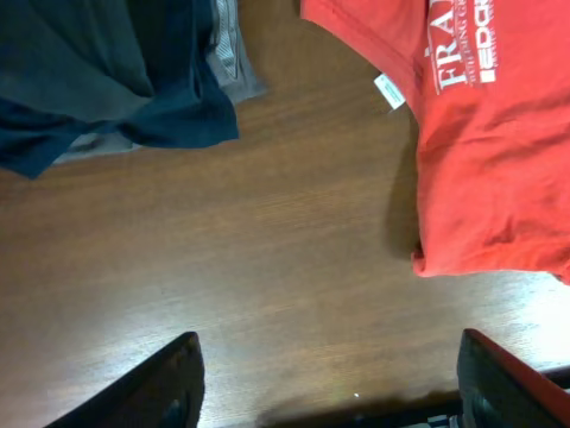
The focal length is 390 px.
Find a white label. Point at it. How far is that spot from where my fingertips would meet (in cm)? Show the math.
Where the fingertips would meet: pixel (329, 351), depth ≈ 9.5 cm
White label: pixel (388, 90), depth ≈ 36.4 cm
Forward = object depth − fingertip depth = 36.4 − 9.5 = 26.9 cm
Right of the fingertips ≈ 5.3 cm
Down from the fingertips ≈ -15.1 cm
Distance = √(forward² + right² + down²) = √(26.9² + 5.3² + (-15.1)²) = 31.3 cm
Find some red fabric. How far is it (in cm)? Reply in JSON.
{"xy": [565, 146], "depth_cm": 37.6}
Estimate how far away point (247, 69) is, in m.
0.348
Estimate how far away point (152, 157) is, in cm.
37.4
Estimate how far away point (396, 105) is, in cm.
36.7
